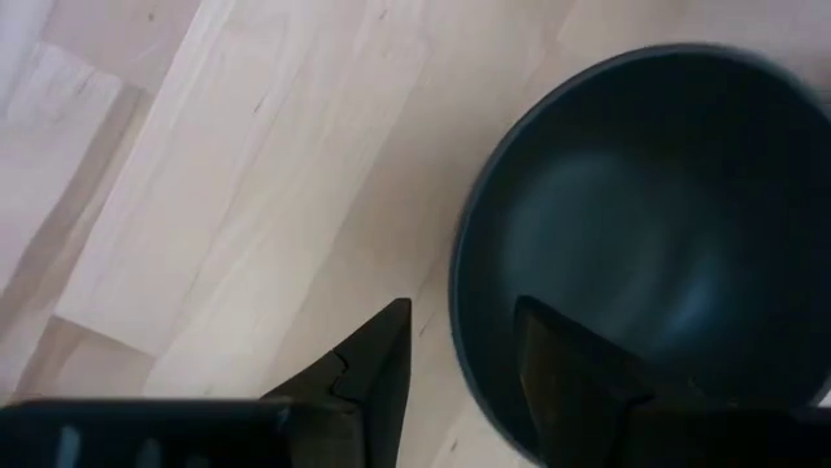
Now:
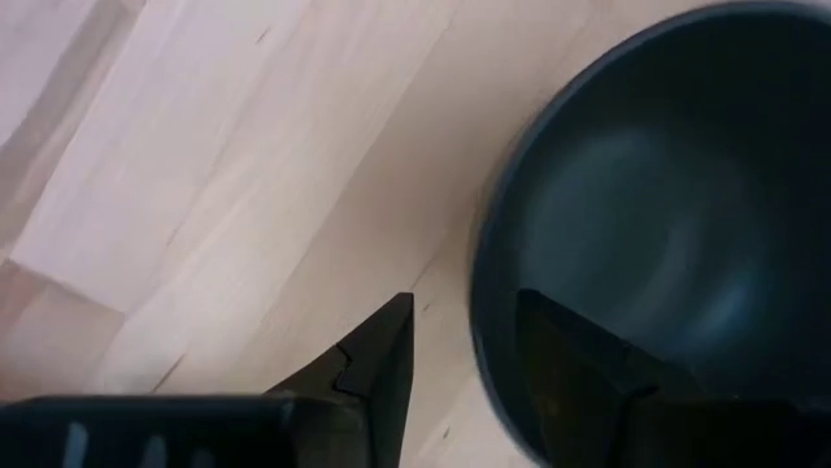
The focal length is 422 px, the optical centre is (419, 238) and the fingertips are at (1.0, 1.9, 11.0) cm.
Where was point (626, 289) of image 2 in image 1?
[603, 292]
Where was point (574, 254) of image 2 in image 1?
[551, 265]
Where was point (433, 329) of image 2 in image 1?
[429, 360]
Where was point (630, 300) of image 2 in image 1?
[608, 303]
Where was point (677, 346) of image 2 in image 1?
[653, 347]
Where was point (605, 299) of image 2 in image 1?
[584, 304]
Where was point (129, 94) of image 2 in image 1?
[148, 167]
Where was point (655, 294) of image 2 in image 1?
[630, 294]
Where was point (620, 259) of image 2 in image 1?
[594, 266]
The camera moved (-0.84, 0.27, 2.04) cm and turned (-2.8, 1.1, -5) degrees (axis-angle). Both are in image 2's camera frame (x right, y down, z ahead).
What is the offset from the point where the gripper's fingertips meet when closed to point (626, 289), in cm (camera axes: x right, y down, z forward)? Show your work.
Same point in image 1: (603, 292)
Lens distortion: small
Without the rotation = (603, 292) rotated by (2.8, -1.1, 5) degrees = (588, 286)
Parallax in x = 588 - 626 = -38 px
Pixels from centre = 588 - 419 = 169 px
Depth = (focal length · move right - pixels from centre · move ahead) / parallax = (422 · (-0.84) - 169 · 2.04) / (-38) = (-354.48 - 344.76) / (-38) = -699.24 / (-38) = 18.4 cm
Right of the camera = (x - centre x) · depth / focal length = (626 - 419) · 18.4 / 422 = 9.0 cm
Down from the camera = (y - centre y) · depth / focal length = (289 - 238) · 18.4 / 422 = 2.2 cm
From the fingertips = (right, down, depth) - fingertips = (9.0, 2.2, 18.4) - (1.0, 1.9, 11.0) = (8.0, 0.3, 7.4) cm
Is that point where the fingertips would close? no
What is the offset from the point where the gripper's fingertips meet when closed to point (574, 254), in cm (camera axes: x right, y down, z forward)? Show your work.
Same point in image 1: (551, 265)
Lens distortion: small
Without the rotation = (551, 265) rotated by (2.8, -1.1, 5) degrees = (540, 255)
Parallax in x = 540 - 574 = -34 px
Pixels from centre = 540 - 419 = 121 px
Depth = (focal length · move right - pixels from centre · move ahead) / parallax = (422 · (-0.84) - 121 · 2.04) / (-34) = (-354.48 - 246.84) / (-34) = -601.32 / (-34) = 17.7 cm
Right of the camera = (x - centre x) · depth / focal length = (574 - 419) · 17.7 / 422 = 6.5 cm
Down from the camera = (y - centre y) · depth / focal length = (254 - 238) · 17.7 / 422 = 0.7 cm
From the fingertips = (right, down, depth) - fingertips = (6.5, 0.7, 17.7) - (1.0, 1.9, 11.0) = (5.5, -1.2, 6.7) cm
Is that point where the fingertips would close? no
